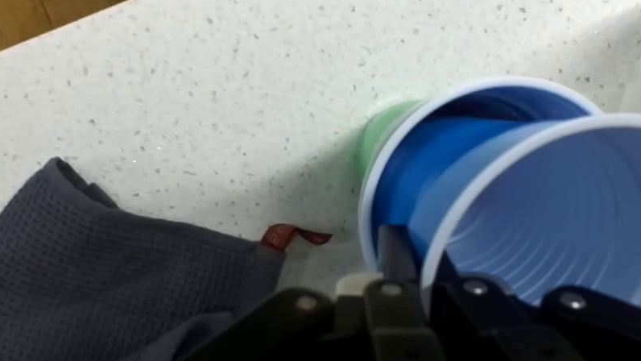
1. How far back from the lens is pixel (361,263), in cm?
32.7 cm
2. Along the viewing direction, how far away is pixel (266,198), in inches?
12.4 in
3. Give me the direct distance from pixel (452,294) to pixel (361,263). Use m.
0.201 m
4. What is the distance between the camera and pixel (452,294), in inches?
5.0 in
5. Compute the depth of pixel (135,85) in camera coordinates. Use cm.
29.6 cm
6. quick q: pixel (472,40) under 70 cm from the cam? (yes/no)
yes
